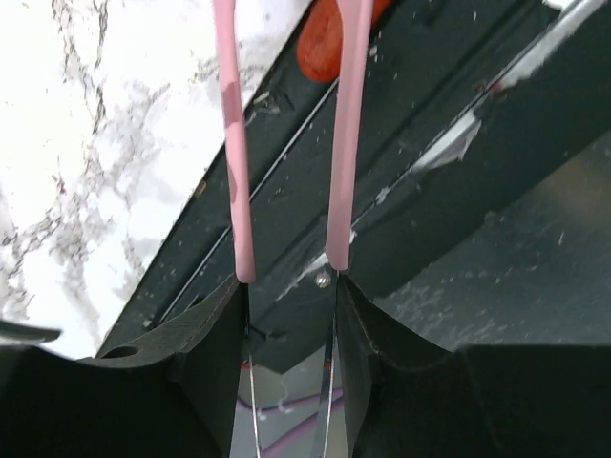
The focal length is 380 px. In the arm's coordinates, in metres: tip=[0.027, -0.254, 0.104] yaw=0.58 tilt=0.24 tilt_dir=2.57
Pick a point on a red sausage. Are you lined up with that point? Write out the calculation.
Red sausage: at (319, 45)
Where the gripper would land: (313, 169)
Offset right in the picture ≈ 0.003 m
Offset up in the picture ≈ 0.071 m
Picture right, in the arm's axes = (cos(yaw), sin(yaw)) = (cos(0.58), sin(0.58)) = (0.836, 0.548)
Picture up, in the arm's axes = (-sin(yaw), cos(yaw)) = (-0.548, 0.836)
Move = offset right × picture right + offset up × picture up = 0.003 × (0.836, 0.548) + 0.071 × (-0.548, 0.836) = (-0.036, 0.061) m
Goal = tip + move = (0.027, -0.254) + (-0.036, 0.061) = (-0.009, -0.193) m
Distance to move = √((-0.036)² + 0.061²) = 0.071 m
Lined up (within 0.02 m)? 0.071 ≥ 0.02, so no
